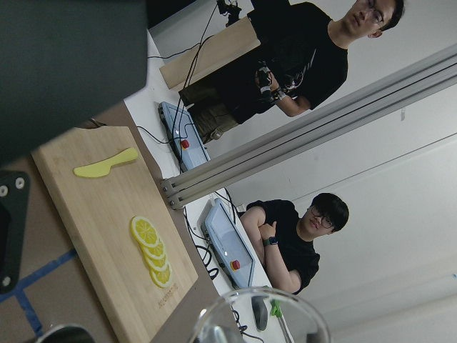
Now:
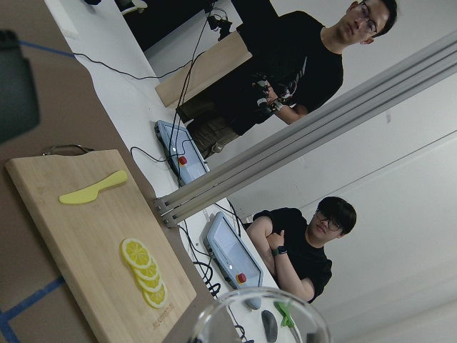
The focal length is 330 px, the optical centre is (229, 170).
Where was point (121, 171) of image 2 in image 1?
[132, 149]
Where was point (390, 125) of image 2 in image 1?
[386, 126]
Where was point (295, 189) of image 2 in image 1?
[288, 181]
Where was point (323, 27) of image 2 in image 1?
[330, 20]
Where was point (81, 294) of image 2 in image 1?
[93, 267]
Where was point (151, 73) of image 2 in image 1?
[156, 53]
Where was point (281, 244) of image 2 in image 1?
[273, 234]
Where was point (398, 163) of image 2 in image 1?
[390, 164]
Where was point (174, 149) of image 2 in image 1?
[177, 132]
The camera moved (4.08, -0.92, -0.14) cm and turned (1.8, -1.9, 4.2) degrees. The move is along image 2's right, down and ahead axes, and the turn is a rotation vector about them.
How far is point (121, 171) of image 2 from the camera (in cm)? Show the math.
Match in image 1: (132, 149)
Lens distortion: small
With the camera's turn undone = (132, 149) rotated by (-1.8, 1.9, -4.2) degrees = (143, 166)
Shift in x = 143 - 121 = 22 px
Pixels from centre = 143 - 229 = -86 px
Depth = (focal length * move right - pixels from centre * move ahead) / shift = (330 * 4.08 - (-86) * (-0.14)) / 22 = (1346.4 - 12.04) / 22 = 1334.36 / 22 = 60.7 cm
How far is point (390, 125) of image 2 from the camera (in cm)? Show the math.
Match in image 1: (386, 126)
Lens distortion: small
With the camera's turn undone = (386, 126) rotated by (-1.8, 1.9, -4.2) degrees = (396, 124)
Shift in x = 396 - 390 = 6 px, too small to triangulate
Depth by eye ≈ 233.0 cm
